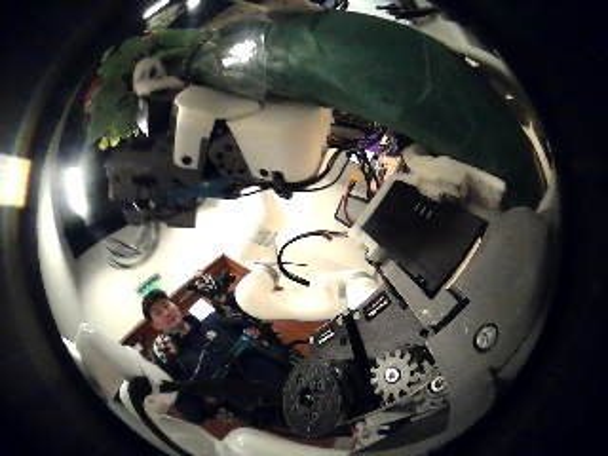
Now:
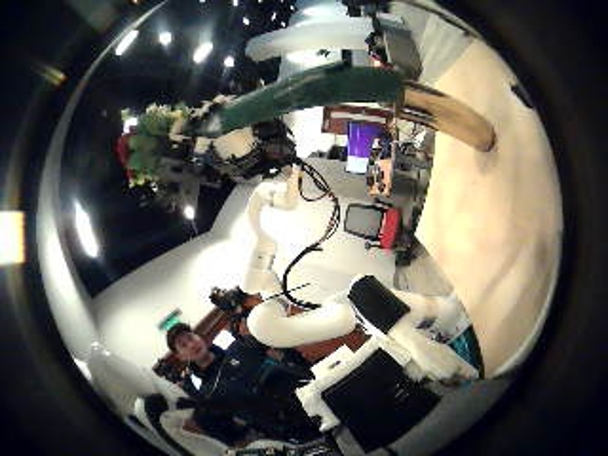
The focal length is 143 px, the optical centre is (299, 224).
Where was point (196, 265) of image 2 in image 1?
[181, 230]
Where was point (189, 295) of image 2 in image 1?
[170, 260]
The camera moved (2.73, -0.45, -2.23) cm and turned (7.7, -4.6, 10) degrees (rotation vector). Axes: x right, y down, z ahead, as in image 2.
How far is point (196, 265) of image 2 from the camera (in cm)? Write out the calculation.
Same point in image 1: (181, 230)
Lens distortion: too large to triangulate
Depth by eye ≈ 162.2 cm
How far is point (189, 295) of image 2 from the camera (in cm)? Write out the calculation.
Same point in image 1: (170, 260)
Lens distortion: too large to triangulate
Depth by eye ≈ 120.0 cm
